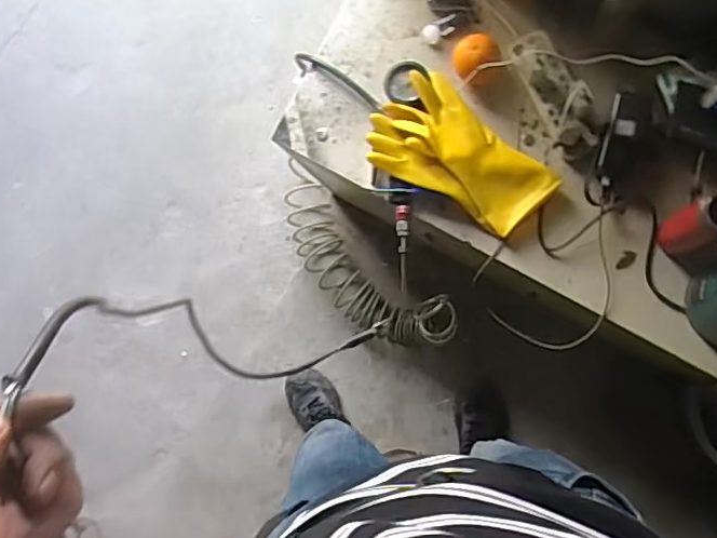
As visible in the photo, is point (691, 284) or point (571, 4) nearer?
point (691, 284)

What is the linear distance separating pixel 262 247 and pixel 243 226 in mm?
65

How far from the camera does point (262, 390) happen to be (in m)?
1.251

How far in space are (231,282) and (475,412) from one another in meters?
0.561

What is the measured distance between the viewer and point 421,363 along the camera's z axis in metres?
1.195

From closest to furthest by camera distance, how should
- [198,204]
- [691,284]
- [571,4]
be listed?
[691,284] → [571,4] → [198,204]

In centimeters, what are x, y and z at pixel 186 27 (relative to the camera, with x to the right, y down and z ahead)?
(-38.1, -53.3, 135.8)

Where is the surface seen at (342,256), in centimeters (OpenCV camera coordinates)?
(-3.2, -2.5, 123.2)

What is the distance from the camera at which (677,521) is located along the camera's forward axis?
0.904 meters

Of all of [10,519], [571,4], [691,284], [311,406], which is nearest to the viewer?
[10,519]

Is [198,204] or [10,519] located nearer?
[10,519]

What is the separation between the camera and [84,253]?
1.348 meters

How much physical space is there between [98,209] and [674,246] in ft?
3.708

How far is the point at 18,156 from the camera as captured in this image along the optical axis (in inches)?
54.44

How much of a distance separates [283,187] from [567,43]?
0.630m

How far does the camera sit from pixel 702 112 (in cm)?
71.8

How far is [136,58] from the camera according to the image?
1.364 m

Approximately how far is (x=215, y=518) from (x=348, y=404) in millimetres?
361

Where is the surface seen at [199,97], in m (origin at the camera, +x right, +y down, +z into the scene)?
(-0.345, -0.370, 1.329)

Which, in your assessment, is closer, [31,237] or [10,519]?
[10,519]

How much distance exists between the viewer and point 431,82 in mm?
898

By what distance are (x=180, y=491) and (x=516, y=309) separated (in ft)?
2.535

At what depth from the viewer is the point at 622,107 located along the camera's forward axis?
32.11 inches
